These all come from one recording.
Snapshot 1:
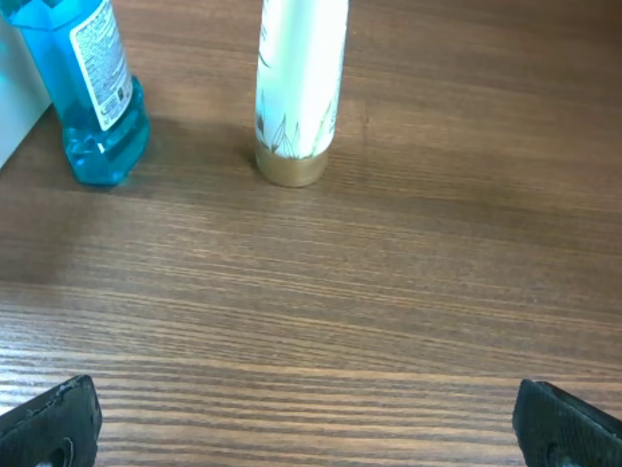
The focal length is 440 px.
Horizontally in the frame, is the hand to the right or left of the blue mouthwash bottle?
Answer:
right
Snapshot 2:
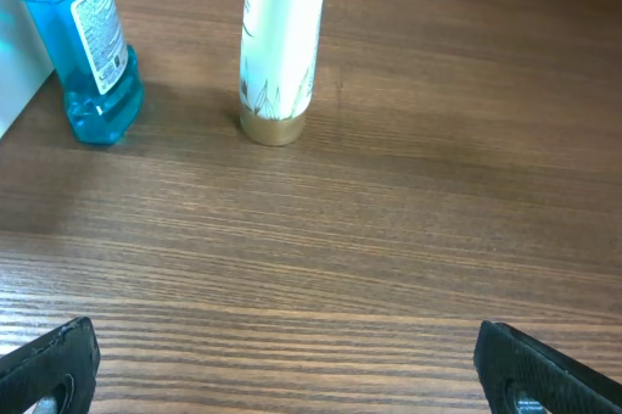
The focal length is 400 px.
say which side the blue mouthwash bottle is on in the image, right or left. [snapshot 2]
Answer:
left
